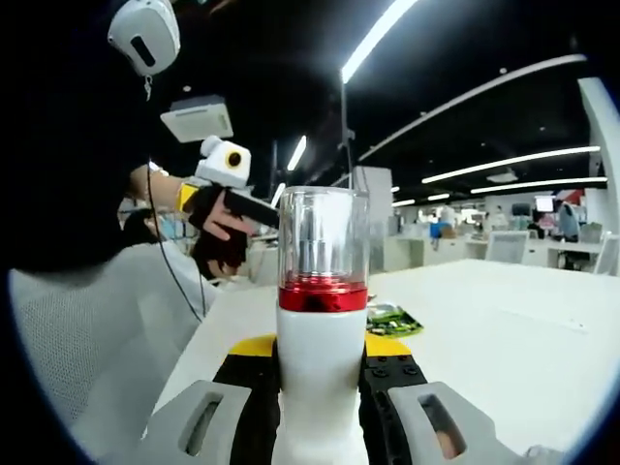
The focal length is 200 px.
[request] Is the pump bottle near (321, 329) nearer the camera than point (368, 140) is? Write 1 for yes and 0 for no.
[reply] 1
[request] Can you estimate how far the pump bottle near (321, 329) is from point (368, 140)? Use a full sentence.
[reply] Measured in 3D, the distance from point (368, 140) to the pump bottle near (321, 329) is 4.443 metres.
[request] point (386, 90) or point (197, 154) nearer to camera
Use a full sentence.
[reply] In the comparison between point (386, 90) and point (197, 154), the closer to the camera is point (386, 90).
[request] How far away does point (376, 322) sit from the point where this was shot? Use a full sentence.
[reply] In this image, the depth of point (376, 322) is roughly 0.344 metres.
[request] How far back from the lens is point (223, 340)? Use a full sentence.
[reply] Point (223, 340) appears at a camera distance of 0.283 metres.
